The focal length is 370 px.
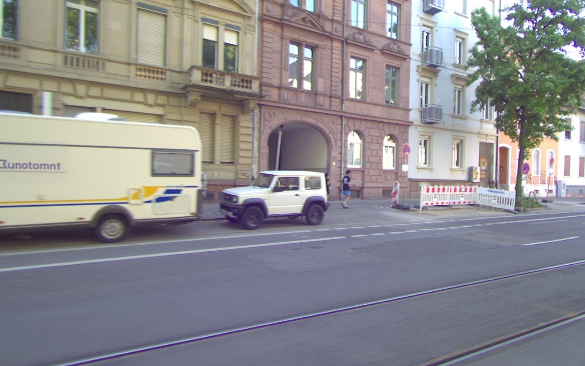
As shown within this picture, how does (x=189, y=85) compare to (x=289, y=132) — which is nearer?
(x=189, y=85)

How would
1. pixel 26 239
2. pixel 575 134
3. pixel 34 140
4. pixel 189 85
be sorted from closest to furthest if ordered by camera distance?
pixel 34 140
pixel 26 239
pixel 189 85
pixel 575 134

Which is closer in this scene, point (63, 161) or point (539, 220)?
point (63, 161)

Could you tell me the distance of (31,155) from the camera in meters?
8.39

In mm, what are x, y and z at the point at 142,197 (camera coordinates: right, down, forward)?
(-3622, 332, 9386)

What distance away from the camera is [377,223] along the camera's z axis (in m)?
12.7

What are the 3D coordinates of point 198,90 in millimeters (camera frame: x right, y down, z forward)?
(-3728, -3528, 15224)

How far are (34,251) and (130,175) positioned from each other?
235 centimetres

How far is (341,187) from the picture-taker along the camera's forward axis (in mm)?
16784

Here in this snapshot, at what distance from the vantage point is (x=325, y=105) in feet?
63.5

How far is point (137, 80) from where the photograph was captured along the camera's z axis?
49.4 ft

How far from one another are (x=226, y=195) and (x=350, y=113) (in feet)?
34.1

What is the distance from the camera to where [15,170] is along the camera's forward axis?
8292mm

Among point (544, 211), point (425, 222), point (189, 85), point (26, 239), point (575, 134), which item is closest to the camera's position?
point (26, 239)

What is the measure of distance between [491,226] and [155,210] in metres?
10.3

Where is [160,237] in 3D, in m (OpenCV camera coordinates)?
(-3.36, 1.34, 9.94)

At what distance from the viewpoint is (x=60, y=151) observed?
8.54 metres

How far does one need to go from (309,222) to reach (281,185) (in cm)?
158

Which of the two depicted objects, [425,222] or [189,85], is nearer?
[425,222]

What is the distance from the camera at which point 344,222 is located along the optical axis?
42.6 feet

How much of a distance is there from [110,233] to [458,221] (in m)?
11.1

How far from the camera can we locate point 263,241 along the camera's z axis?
8.99 m

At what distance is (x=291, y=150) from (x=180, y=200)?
46.2 ft
